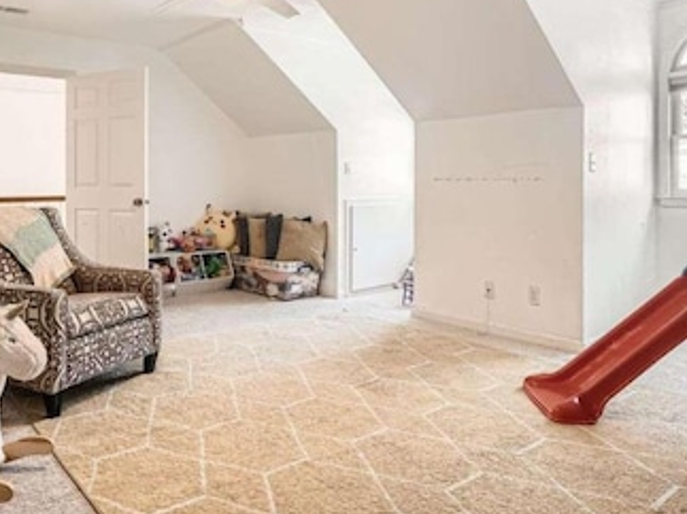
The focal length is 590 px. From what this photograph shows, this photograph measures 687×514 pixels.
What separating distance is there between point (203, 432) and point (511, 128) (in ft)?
9.41

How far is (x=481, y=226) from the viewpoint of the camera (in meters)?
4.33

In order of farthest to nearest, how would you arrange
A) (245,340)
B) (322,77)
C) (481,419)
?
1. (322,77)
2. (245,340)
3. (481,419)

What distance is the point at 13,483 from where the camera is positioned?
6.73 feet

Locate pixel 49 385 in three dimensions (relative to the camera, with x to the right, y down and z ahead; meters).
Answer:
(-1.33, 0.57, 2.58)

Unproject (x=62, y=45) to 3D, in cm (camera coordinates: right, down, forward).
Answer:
(-248, -186, 471)

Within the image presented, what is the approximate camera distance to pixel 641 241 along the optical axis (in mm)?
4514

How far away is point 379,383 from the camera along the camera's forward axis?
10.6ft

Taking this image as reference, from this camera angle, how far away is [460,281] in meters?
4.49

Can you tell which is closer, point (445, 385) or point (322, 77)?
point (445, 385)

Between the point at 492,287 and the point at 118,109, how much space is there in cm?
297

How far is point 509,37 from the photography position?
354 cm

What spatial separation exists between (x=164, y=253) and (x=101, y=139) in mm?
1406

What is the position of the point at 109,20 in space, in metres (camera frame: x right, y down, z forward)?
(-1.90, -1.92, 4.35)

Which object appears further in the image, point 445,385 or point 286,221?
point 286,221

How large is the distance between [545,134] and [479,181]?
559mm

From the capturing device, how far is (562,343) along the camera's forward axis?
13.1 ft

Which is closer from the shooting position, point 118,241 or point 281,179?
point 118,241

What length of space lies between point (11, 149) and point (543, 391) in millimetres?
6418

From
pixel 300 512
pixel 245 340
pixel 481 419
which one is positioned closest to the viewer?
pixel 300 512

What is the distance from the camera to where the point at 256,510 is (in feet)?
6.48

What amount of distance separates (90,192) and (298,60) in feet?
6.85

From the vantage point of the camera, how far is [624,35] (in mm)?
4146
